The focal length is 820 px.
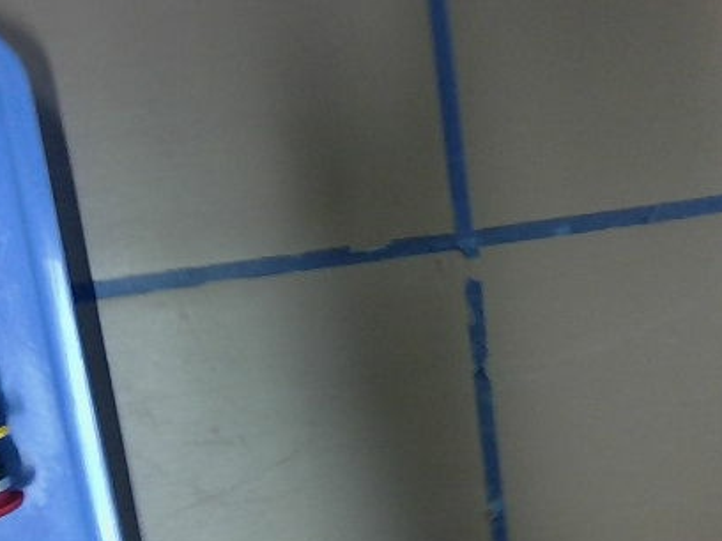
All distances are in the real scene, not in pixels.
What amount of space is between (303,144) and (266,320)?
9.2 centimetres

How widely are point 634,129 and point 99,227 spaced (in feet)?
0.91

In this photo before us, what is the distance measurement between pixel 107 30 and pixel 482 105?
186mm

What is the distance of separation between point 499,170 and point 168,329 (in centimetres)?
18.8

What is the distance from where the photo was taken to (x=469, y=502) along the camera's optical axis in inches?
17.88

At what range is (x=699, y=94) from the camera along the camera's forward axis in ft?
1.44

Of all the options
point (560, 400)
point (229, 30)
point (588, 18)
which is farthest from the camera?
point (560, 400)

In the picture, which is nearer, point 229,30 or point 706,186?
point 229,30

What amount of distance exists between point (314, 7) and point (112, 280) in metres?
0.17

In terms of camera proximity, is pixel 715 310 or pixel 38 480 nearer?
pixel 38 480

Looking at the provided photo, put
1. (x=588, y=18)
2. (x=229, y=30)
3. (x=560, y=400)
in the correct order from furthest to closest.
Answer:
(x=560, y=400) → (x=588, y=18) → (x=229, y=30)

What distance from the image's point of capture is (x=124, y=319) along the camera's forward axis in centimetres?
41.0

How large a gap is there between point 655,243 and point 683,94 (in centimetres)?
7.7

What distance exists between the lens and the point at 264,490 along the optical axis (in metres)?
0.43

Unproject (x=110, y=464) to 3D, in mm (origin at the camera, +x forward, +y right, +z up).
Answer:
(420, -132, -102)

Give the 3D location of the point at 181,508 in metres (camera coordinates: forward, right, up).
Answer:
(0.429, -0.097, -0.128)

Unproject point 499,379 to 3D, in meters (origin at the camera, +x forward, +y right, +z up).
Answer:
(0.446, 0.075, -0.059)

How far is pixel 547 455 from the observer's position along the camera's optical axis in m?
0.46

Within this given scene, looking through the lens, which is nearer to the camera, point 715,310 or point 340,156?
point 340,156

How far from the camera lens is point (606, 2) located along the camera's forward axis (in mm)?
424

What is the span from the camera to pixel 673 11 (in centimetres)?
43.0

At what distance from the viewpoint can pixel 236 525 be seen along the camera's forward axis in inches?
17.15

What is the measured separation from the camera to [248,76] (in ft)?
1.32
